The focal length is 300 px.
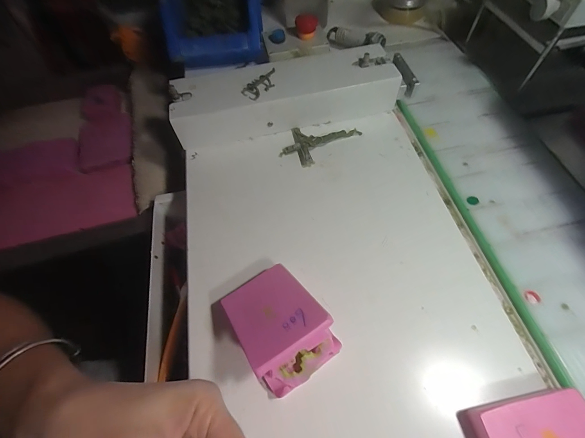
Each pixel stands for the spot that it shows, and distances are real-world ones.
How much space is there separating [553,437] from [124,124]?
64.5cm

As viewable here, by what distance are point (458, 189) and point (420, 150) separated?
0.07 meters

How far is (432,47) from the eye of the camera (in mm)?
428

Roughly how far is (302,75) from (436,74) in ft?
0.61

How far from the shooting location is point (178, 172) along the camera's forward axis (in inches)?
16.96

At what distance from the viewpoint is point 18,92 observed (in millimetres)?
999

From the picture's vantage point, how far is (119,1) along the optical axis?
27.16 inches

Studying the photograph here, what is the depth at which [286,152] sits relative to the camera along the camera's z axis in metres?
0.34

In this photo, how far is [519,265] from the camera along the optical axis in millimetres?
252

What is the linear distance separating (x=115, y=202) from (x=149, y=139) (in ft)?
0.46

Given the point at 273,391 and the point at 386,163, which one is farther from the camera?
the point at 386,163

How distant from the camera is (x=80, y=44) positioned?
88.8cm

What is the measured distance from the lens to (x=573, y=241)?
260 mm

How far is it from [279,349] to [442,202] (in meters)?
0.22

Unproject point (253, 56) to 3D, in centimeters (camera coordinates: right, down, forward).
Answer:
(-5.2, -22.1, 40.7)

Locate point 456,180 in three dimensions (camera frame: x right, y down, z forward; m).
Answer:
(0.163, -0.039, 0.300)

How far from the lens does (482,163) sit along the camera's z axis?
306 mm

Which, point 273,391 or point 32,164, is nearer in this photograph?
point 273,391

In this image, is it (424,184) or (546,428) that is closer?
(546,428)

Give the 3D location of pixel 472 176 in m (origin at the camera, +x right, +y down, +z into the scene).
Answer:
(0.179, -0.043, 0.299)

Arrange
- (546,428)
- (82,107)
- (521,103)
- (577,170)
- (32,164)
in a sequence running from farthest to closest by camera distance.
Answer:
(82,107) > (32,164) > (521,103) > (577,170) > (546,428)

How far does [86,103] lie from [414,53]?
55.6 cm

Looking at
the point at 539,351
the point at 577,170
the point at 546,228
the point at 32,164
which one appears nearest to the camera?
the point at 539,351
